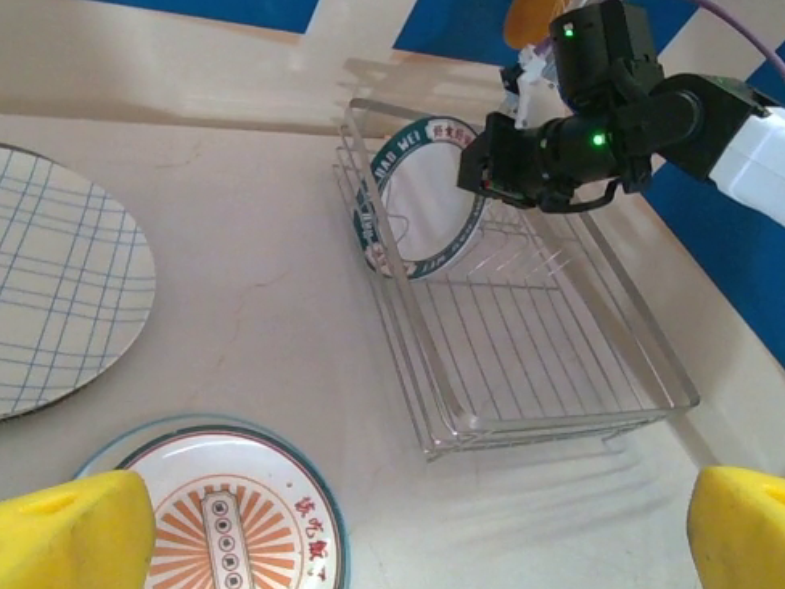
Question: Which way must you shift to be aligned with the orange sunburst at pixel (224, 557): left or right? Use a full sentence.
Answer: Relative to my fingers, the orange sunburst at pixel (224, 557) is on my left.

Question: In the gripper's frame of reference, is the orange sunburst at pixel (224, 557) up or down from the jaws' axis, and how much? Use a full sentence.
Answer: The gripper's vertical error to the orange sunburst at pixel (224, 557), expressed in its own frame, is 29.9 centimeters down.

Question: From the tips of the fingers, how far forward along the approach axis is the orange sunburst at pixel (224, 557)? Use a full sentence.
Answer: The forward offset of the orange sunburst at pixel (224, 557) from the gripper's fingertips along the gripper's pointing direction is 23.5 centimeters.

